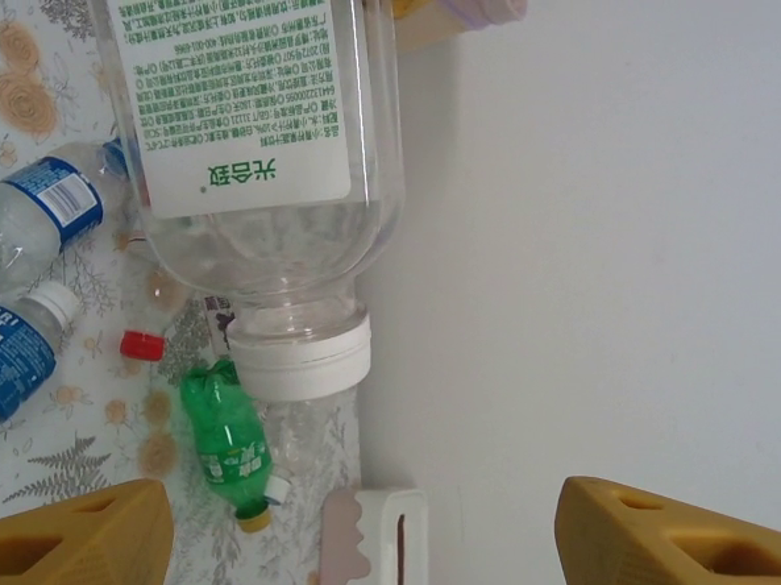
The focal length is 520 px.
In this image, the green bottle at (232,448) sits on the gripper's left.
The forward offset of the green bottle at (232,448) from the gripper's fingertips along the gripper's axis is 0.280 m.
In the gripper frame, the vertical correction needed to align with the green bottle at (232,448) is 0.228 m down.
